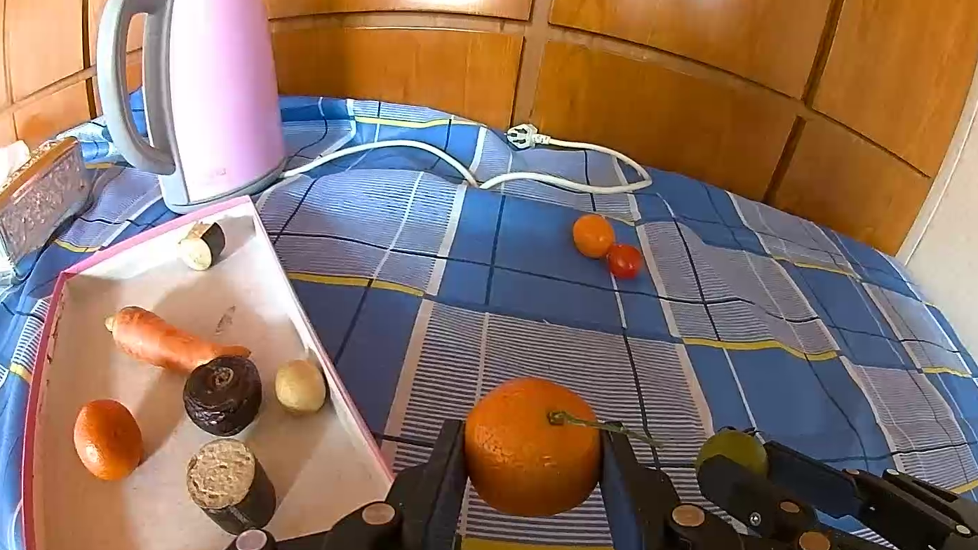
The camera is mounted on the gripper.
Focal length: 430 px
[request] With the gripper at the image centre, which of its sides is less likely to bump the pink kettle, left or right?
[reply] Right.
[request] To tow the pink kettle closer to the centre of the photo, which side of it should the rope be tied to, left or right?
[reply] Right.
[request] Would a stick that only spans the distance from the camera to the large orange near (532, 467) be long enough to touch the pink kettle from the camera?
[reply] No.
